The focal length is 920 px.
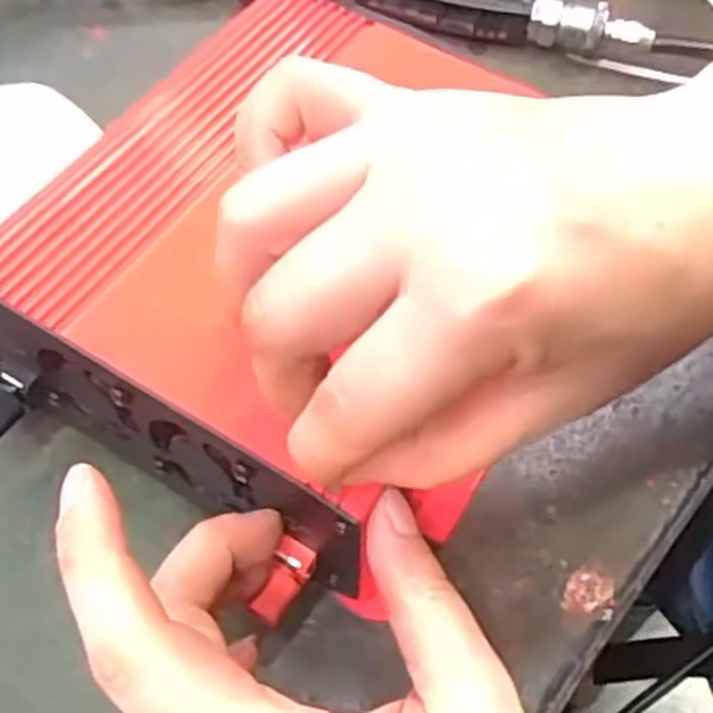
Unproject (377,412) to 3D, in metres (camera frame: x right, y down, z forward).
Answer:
(0.004, 0.011, 0.185)

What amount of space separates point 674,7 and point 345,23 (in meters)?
0.208

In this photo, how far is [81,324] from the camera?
251 mm

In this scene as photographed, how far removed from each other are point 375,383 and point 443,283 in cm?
2.5

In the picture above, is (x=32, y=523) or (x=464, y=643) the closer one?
(x=464, y=643)

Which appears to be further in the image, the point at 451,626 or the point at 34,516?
the point at 34,516

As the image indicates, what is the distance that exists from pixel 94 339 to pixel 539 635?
15.9cm

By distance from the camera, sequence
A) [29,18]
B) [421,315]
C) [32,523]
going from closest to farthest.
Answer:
[421,315] → [32,523] → [29,18]

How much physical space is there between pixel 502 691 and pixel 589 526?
101mm

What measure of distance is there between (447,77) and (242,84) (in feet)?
0.234

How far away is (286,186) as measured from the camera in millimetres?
190

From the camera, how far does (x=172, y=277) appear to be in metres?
0.266

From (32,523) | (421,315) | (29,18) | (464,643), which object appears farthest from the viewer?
(29,18)

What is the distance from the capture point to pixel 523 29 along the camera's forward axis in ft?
1.377

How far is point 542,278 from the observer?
167 mm

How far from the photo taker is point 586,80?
0.425m

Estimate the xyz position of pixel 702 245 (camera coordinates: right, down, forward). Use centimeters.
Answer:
(7.0, -2.2, 18.6)

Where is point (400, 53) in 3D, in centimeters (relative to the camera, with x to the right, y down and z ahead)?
(1.6, -10.6, 32.4)

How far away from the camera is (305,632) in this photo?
276 mm

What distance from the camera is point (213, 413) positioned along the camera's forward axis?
0.237m

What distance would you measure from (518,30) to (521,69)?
17 millimetres

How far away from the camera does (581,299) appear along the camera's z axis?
173 millimetres

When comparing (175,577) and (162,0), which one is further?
(162,0)
